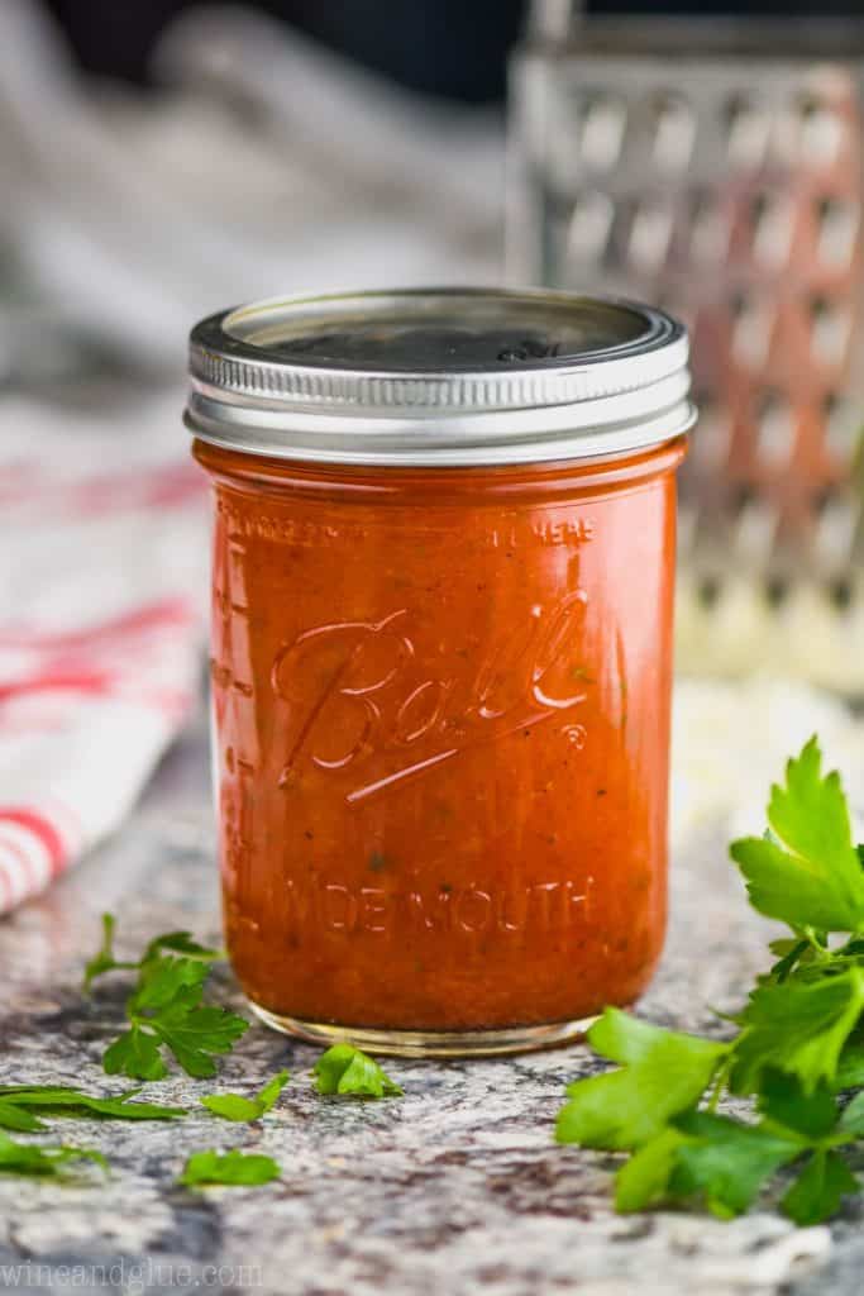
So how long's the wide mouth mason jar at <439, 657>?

Roughly 134 millimeters.

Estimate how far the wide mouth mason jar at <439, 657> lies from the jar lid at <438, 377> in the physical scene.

Roughly 48 millimeters.

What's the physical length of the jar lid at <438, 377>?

Roughly 86 millimeters.

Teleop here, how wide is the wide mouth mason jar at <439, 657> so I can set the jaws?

Roughly 80 millimeters.

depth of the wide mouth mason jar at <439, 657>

Roughly 509 millimeters.

